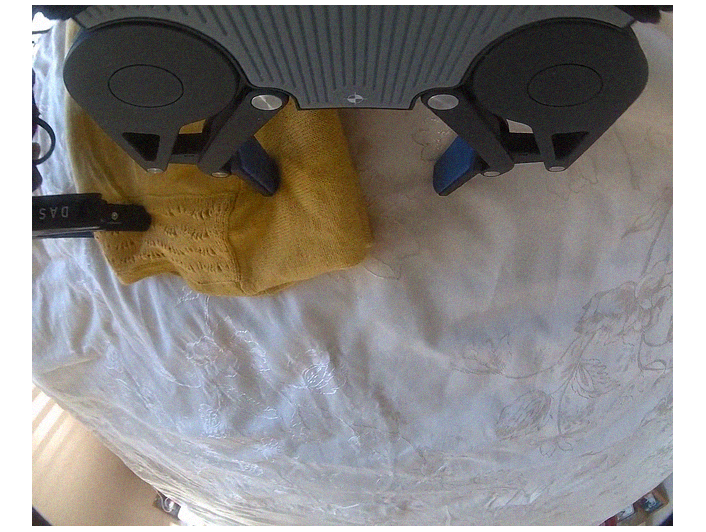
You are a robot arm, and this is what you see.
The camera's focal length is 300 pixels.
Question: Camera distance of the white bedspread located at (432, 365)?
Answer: Close to 19.4 centimeters.

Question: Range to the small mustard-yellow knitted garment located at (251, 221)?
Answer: Maybe 14.9 centimeters.

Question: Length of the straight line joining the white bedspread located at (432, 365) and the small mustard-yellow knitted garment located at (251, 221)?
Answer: About 15.0 centimeters, straight-line.

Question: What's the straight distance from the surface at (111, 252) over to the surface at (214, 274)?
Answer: Around 9.3 centimeters, point to point.

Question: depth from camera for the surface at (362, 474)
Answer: Close to 28.0 centimeters.

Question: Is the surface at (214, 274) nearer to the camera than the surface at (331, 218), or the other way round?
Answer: Pretty sure it's the surface at (331, 218).

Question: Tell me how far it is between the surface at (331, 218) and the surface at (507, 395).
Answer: Somewhere around 18.9 centimeters.

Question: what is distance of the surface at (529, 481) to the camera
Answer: Maybe 26.0 centimeters.

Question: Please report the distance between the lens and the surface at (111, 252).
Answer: Roughly 16.6 centimeters from the viewpoint.

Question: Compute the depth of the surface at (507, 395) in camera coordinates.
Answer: I'd estimate 19.3 centimeters.

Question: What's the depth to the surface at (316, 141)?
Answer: 12.4 centimeters from the camera.

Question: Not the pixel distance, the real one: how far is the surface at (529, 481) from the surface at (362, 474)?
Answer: Around 23.0 centimeters, point to point.

